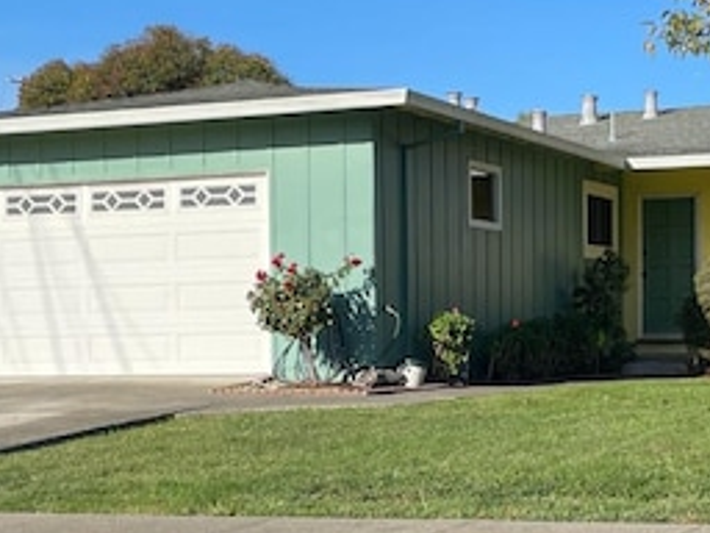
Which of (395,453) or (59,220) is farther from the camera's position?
(59,220)

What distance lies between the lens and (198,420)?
46.4ft

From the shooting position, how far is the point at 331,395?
15991 millimetres

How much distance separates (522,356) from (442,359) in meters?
1.86

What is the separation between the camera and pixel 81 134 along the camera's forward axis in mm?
18453

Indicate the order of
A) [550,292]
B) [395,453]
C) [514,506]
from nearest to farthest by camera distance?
[514,506] < [395,453] < [550,292]

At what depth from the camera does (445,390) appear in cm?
1650

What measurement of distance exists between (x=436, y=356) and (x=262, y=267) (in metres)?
2.24

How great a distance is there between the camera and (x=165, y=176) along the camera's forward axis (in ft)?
59.4

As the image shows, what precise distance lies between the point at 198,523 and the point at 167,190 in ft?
30.0

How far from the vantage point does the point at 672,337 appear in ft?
72.7

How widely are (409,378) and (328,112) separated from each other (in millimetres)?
3014

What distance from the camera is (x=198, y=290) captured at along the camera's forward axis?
59.0 ft

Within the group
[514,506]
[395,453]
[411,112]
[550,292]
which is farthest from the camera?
[550,292]

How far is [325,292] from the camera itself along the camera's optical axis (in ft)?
54.0

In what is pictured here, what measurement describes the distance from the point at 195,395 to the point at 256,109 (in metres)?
3.24

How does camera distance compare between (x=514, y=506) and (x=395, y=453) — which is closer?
(x=514, y=506)

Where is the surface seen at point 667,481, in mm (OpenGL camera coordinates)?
(2084, -1436, -10122)

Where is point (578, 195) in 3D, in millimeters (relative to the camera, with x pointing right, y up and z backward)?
(3133, 992, -21455)

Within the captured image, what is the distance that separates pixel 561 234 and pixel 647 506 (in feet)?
38.6

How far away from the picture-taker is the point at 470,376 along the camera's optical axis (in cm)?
1802

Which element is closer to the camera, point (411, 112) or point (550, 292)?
point (411, 112)

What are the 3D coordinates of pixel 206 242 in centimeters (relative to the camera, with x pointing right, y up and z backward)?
(-170, 27, -1792)
